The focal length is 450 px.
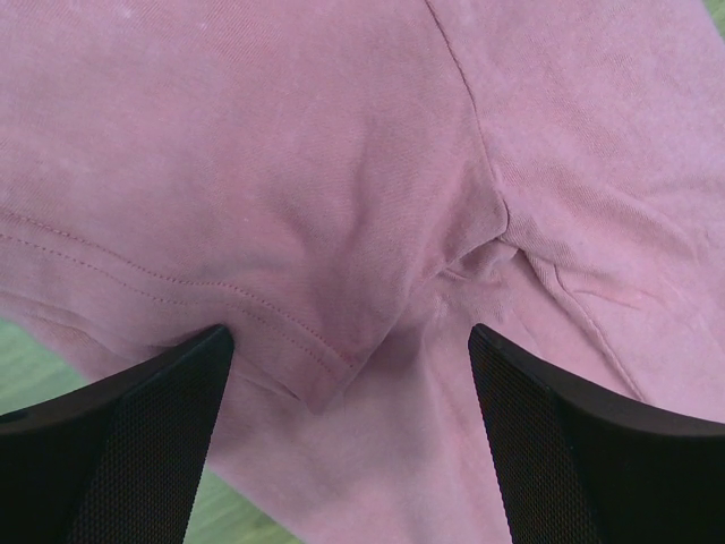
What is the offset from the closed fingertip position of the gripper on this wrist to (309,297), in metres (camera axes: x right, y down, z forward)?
(-0.013, -0.012, 0.006)

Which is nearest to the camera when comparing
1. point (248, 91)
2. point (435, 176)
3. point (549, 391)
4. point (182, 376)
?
point (549, 391)

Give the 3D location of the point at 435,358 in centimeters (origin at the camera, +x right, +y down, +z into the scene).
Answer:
(2.7, 3.2, 17.3)

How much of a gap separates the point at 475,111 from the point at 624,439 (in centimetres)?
12.4

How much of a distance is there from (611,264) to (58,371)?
20.9 centimetres

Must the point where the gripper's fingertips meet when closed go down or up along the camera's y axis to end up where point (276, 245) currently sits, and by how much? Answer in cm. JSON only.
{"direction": "up", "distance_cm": 2.9}

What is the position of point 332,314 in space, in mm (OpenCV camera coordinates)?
(-12, 13, 158)

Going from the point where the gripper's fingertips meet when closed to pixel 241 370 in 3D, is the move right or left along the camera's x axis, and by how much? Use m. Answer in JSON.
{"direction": "left", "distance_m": 0.037}

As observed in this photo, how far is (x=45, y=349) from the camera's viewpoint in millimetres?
138

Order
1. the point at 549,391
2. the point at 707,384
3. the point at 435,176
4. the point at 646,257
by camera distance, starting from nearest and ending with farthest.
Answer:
1. the point at 549,391
2. the point at 435,176
3. the point at 646,257
4. the point at 707,384

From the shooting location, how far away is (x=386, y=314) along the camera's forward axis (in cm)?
16.3

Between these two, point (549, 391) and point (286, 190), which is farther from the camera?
point (286, 190)

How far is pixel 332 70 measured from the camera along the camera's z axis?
0.461 feet

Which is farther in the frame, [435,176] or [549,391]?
[435,176]

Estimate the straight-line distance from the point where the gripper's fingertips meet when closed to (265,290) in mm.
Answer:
31

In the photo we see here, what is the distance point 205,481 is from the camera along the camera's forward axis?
161mm

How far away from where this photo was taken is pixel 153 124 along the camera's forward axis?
0.132 meters

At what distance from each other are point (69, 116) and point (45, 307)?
5.8cm

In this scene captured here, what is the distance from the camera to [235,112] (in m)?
0.137

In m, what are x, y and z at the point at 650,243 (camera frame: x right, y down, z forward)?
(0.121, -0.015, 0.186)

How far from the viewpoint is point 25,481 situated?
0.201 ft

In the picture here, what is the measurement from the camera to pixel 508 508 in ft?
0.364

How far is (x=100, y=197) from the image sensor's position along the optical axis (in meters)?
0.133

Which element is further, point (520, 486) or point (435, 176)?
point (435, 176)

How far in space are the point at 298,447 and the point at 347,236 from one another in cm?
8.2

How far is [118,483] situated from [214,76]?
0.111 metres
